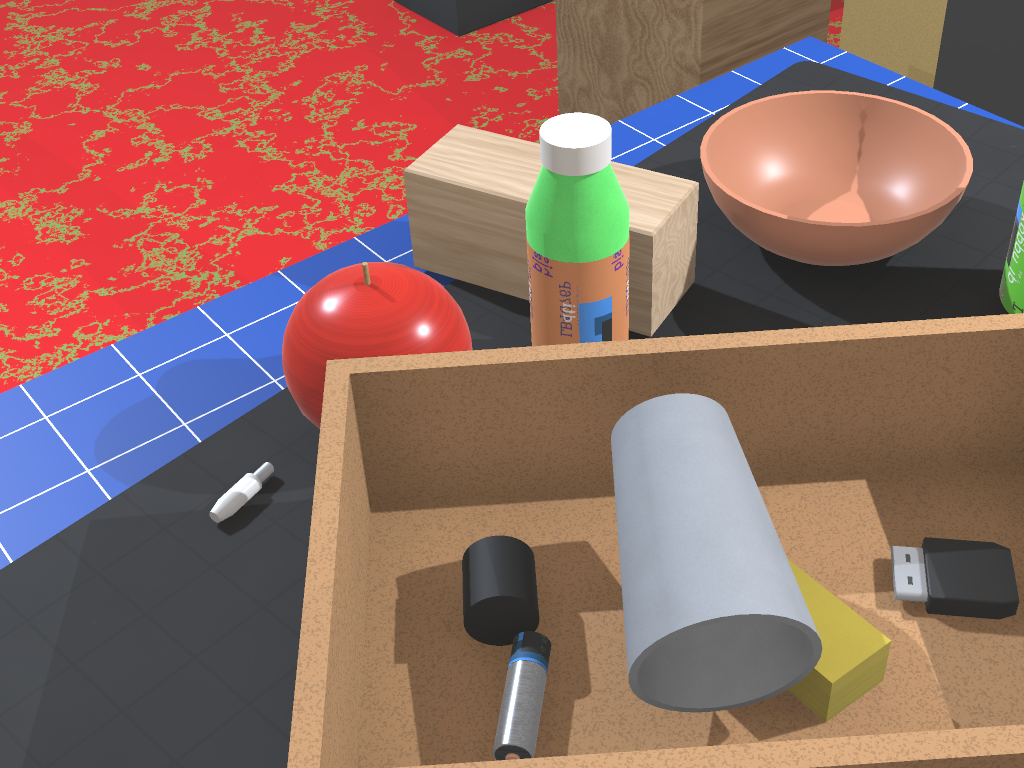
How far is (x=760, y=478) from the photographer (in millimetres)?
570

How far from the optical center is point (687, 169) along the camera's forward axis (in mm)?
772

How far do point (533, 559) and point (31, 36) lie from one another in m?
2.776

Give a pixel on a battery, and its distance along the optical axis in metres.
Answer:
[522, 697], 0.471 metres

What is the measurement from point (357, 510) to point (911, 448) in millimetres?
232

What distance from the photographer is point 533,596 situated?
0.498 meters

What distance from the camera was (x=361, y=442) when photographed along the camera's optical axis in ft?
1.794

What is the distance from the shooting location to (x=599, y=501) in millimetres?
564

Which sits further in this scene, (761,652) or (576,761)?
(761,652)

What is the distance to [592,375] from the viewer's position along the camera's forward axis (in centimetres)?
53.0

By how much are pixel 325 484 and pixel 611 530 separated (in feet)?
0.436

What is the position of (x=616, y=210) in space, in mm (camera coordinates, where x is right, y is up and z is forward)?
(44, 74, 569)

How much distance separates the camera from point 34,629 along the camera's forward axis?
0.529 metres

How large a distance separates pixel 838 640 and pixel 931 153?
33.6cm

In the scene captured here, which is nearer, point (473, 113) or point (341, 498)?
point (341, 498)

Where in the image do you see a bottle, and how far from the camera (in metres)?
[577,236], 0.565 metres

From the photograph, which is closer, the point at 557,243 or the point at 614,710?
the point at 614,710

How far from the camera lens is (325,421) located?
0.502 m

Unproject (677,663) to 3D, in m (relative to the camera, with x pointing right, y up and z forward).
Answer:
(0.059, -0.099, 0.476)
